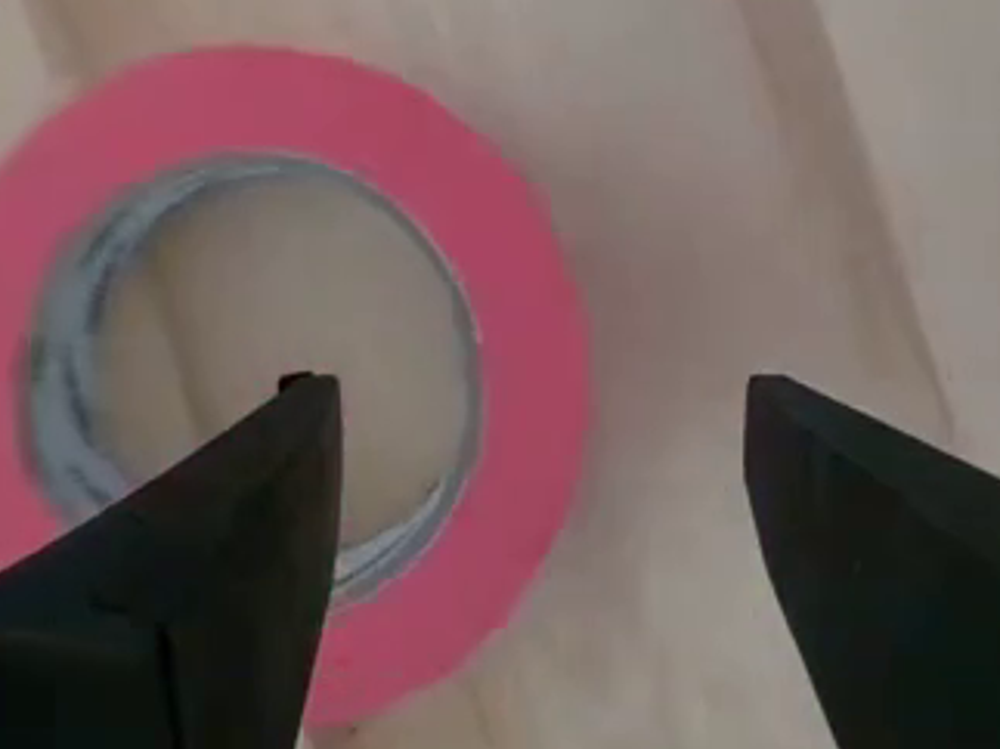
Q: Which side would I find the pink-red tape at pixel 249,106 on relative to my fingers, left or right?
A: Left, as far as I can tell.
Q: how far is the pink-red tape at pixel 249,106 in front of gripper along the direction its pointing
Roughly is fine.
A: I'd say 7 cm.
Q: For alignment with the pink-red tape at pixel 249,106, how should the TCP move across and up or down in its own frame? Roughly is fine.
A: It's 5 cm left and 2 cm up.
